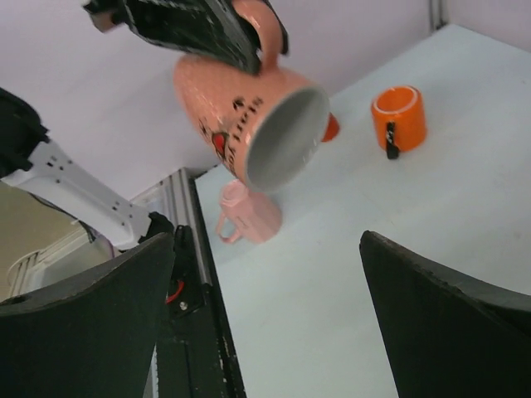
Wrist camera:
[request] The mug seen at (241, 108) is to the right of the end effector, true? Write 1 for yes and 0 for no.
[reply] 0
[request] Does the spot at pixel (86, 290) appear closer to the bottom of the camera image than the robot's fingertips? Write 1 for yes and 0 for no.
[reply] 1.
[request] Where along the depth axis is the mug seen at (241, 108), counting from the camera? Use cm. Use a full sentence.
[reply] From the lens, the mug seen at (241, 108) is about 16.0 centimetres away.
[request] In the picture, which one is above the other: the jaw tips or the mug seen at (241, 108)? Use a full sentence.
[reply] The mug seen at (241, 108) appears above the jaw tips in the picture.
